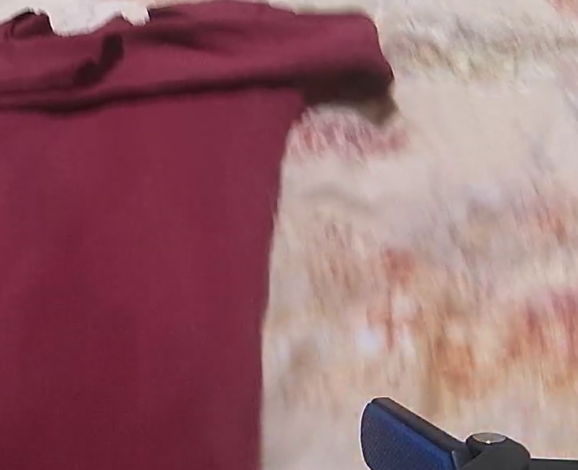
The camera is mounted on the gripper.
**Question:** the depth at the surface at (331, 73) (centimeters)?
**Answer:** 37.1 centimeters from the camera.

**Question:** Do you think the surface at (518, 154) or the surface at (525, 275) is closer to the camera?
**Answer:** Pretty sure it's the surface at (525, 275).

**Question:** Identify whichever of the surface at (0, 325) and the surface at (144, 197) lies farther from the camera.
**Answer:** The farther one is the surface at (144, 197).

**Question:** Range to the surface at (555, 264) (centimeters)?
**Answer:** Depth: 24.8 centimeters.

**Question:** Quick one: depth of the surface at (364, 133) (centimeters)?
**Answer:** Roughly 35.0 centimeters.

